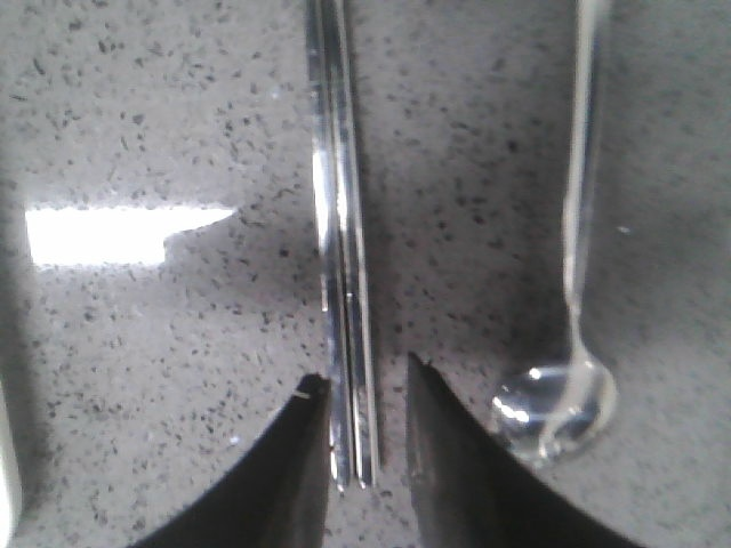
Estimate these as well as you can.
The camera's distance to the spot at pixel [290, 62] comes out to 0.139 meters.
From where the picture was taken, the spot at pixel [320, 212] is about 0.149 meters away.
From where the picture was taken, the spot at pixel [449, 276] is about 0.156 meters away.
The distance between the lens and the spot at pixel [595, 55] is 0.143 meters.
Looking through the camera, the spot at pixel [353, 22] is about 0.137 meters away.
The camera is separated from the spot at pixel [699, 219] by 0.156 meters.
